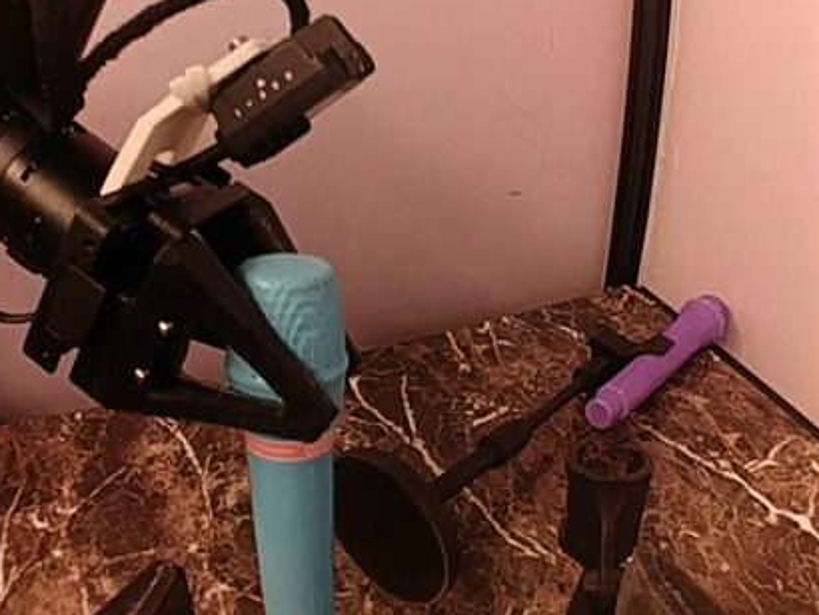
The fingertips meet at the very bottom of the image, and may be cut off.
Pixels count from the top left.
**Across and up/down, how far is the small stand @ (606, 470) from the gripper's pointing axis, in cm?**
Right 8.1 cm; down 10.7 cm.

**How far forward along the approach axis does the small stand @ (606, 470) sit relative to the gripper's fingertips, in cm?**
13.7 cm.

